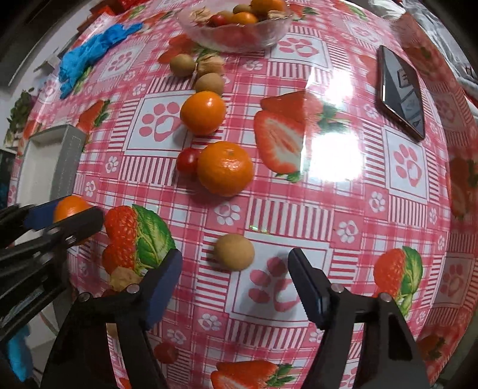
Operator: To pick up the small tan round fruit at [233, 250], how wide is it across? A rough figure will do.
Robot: Roughly 3 centimeters
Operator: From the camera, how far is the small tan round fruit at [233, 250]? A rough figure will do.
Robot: Roughly 12 centimeters
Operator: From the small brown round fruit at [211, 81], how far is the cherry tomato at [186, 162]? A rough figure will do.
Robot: Roughly 7 centimeters
